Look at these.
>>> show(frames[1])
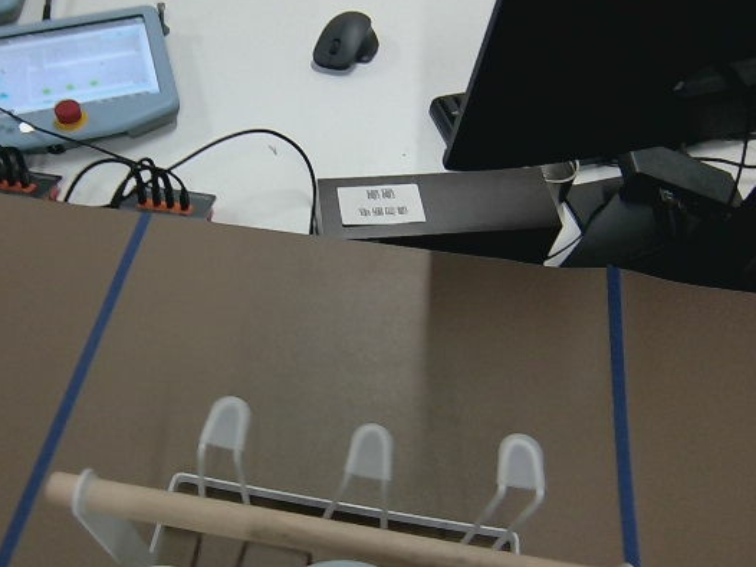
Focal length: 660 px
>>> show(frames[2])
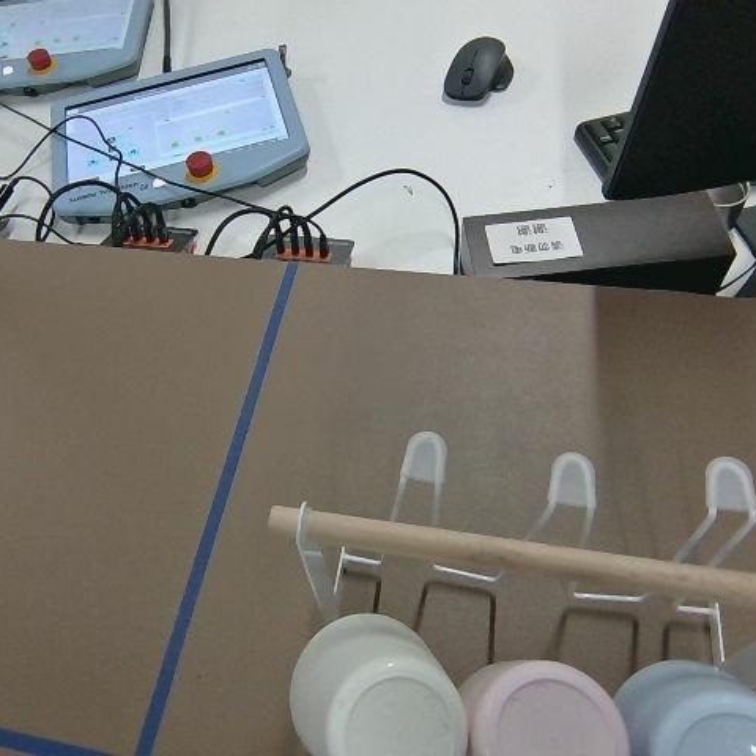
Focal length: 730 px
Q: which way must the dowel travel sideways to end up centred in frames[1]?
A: right
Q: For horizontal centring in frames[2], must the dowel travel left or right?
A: left
